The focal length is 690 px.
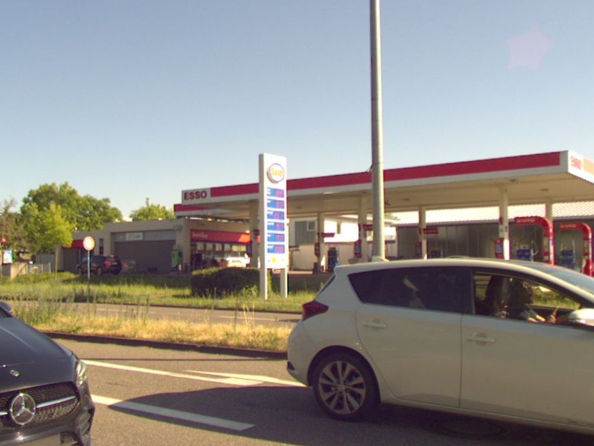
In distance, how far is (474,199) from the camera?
46.0 meters

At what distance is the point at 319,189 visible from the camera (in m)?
39.8

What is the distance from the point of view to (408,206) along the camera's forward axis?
4957cm

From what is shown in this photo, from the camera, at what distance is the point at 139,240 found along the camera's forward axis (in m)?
56.9

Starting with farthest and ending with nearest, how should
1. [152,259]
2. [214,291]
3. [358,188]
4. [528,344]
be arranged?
[152,259] > [358,188] > [214,291] > [528,344]

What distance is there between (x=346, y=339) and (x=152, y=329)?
255 inches

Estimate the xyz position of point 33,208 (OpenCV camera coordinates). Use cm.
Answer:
(-2962, -171, 7483)

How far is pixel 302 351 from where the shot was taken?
6537 mm

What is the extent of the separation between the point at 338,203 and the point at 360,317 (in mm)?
39872

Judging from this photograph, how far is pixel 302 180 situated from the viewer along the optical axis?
4034cm

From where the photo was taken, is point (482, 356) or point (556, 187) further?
point (556, 187)

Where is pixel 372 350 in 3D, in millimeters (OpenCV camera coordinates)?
(638, 1082, 6187)

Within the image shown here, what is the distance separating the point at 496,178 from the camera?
34688 mm

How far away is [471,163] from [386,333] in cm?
3035

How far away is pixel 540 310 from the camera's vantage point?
21.7 feet

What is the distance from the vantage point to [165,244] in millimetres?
55528

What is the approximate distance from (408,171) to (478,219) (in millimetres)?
24843

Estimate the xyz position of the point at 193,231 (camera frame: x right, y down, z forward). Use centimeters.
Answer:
(-824, 62, 5487)

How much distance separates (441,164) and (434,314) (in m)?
30.9

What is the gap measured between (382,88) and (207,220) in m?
48.2

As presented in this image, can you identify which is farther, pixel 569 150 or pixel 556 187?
pixel 556 187

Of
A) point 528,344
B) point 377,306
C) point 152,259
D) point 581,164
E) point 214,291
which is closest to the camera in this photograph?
point 528,344

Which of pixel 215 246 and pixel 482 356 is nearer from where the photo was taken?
pixel 482 356
